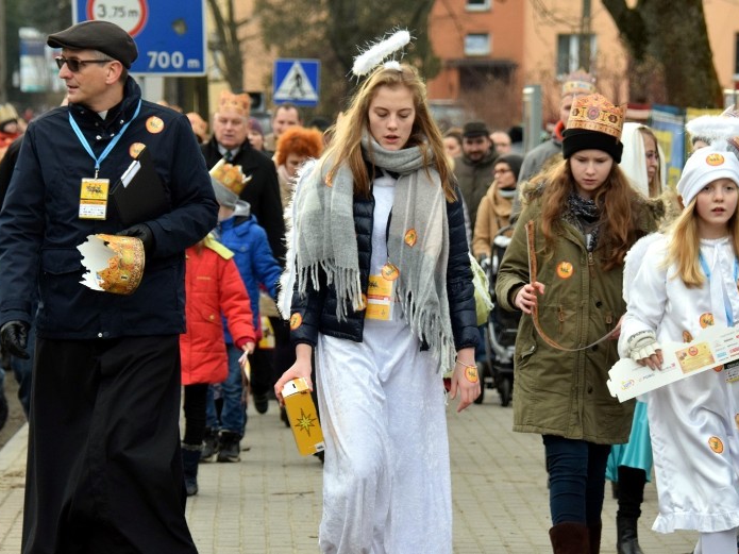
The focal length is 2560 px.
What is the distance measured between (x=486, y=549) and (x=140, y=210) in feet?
10.7

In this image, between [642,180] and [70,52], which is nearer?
[70,52]

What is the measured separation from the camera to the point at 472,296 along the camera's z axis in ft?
30.8

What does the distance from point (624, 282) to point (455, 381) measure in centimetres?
89

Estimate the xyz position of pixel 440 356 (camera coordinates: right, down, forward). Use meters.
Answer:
(0.25, 0.28, 9.09)

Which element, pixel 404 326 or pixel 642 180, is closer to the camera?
pixel 404 326

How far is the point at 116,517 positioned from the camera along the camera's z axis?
897 centimetres

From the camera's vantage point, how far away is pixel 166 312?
9163mm

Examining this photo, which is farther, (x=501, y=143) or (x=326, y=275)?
(x=501, y=143)

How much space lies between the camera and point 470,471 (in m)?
15.0

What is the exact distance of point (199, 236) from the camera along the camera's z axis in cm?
927

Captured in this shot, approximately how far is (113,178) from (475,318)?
4.66 ft

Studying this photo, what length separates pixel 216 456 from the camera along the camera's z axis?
51.0 feet

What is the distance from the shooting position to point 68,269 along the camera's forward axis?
29.7ft

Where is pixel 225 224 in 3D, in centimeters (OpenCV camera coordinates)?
(-82, -30, 1470)

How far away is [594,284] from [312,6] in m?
62.9

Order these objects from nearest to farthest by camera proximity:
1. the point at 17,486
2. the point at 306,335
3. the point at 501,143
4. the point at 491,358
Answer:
the point at 306,335, the point at 17,486, the point at 491,358, the point at 501,143

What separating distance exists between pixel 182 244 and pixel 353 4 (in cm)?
4898

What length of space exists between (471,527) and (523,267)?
250cm

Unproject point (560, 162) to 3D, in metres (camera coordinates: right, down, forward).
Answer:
(0.78, -0.47, 10.46)

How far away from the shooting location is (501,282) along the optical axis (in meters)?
10.3

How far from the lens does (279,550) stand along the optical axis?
1150cm

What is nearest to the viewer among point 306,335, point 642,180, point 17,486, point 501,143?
point 306,335
